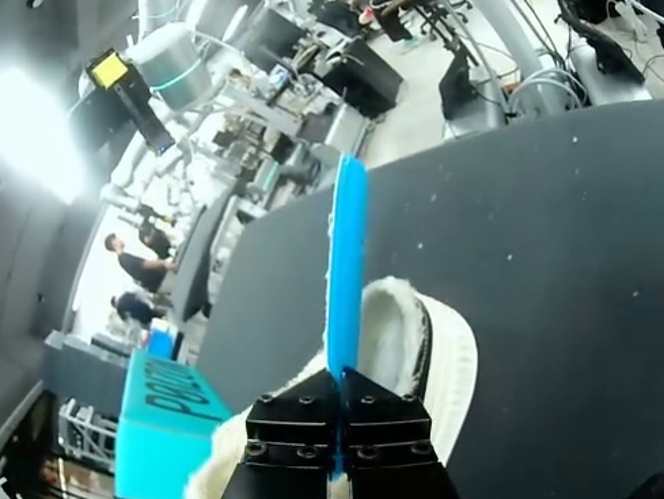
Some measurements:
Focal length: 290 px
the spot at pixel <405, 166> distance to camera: 11in
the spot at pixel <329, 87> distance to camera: 75in
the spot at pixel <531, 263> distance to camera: 5in
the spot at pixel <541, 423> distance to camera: 4in
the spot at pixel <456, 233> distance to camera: 8in
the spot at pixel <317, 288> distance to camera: 12in
